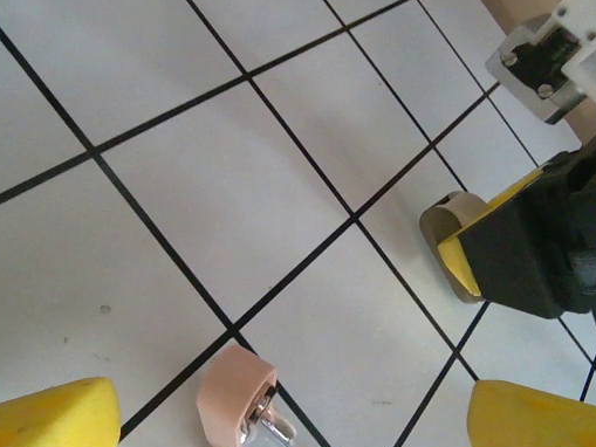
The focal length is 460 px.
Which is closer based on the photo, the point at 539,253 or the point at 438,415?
the point at 539,253

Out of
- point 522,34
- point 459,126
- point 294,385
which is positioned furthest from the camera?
point 459,126

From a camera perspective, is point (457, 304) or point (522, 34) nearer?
point (522, 34)

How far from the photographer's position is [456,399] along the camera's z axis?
0.261 meters

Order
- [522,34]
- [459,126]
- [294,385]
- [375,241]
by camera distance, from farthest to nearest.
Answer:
[459,126] → [375,241] → [294,385] → [522,34]

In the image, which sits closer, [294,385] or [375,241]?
[294,385]

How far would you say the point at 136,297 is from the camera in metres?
0.191

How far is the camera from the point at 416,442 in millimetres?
237

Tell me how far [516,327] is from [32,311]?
284mm

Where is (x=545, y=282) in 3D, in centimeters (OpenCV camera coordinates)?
(10.9, 2.6, 20.6)

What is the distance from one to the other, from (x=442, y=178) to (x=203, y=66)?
17.4cm

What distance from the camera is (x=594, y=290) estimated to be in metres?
0.187

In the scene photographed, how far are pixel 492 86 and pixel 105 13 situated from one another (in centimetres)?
31.1

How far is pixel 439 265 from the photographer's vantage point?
0.939ft

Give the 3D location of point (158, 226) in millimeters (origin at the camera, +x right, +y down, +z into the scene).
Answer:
(-62, 1, 206)

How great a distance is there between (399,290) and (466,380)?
67 millimetres

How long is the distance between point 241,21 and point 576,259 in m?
0.215

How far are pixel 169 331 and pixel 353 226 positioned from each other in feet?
0.392

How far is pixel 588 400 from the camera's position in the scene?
0.322 metres

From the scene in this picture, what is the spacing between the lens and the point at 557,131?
43.0cm

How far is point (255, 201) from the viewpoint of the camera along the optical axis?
23.6cm

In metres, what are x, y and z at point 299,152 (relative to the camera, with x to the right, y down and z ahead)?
(0.001, -0.040, 0.262)

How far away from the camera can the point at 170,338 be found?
0.631 feet
